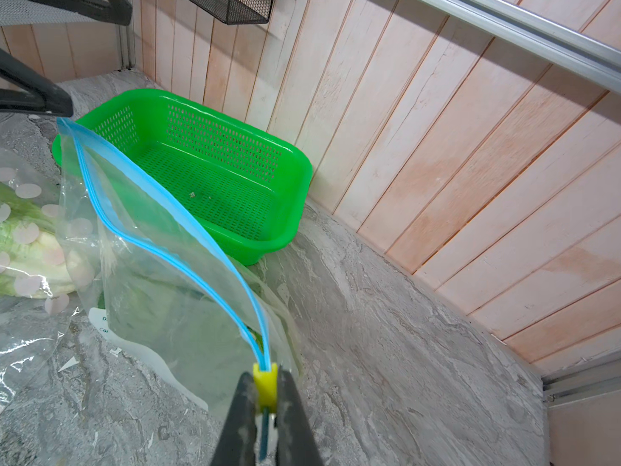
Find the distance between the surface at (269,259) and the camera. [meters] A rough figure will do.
0.50 m
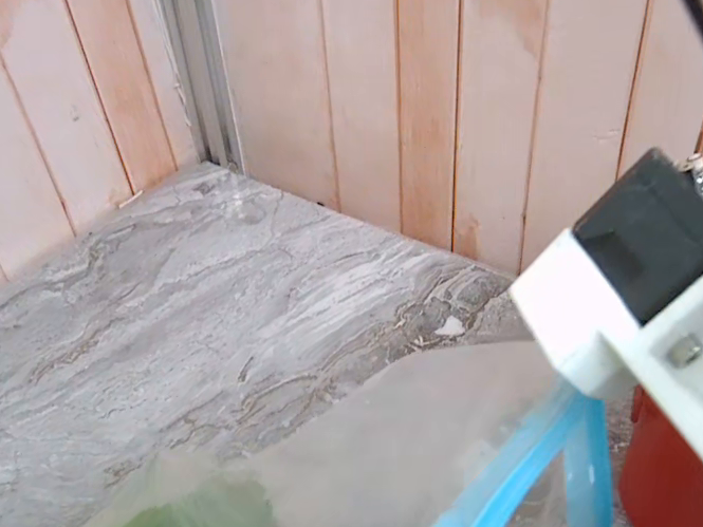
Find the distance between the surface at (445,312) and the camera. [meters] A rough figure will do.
0.51 m
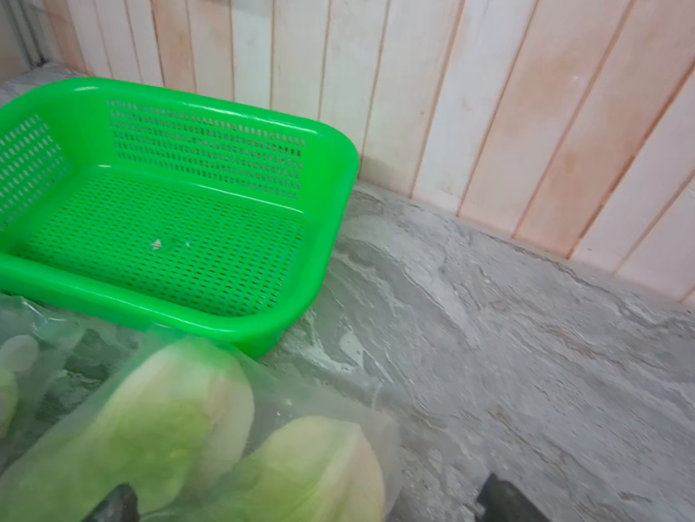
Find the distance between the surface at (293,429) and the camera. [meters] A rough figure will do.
0.26 m
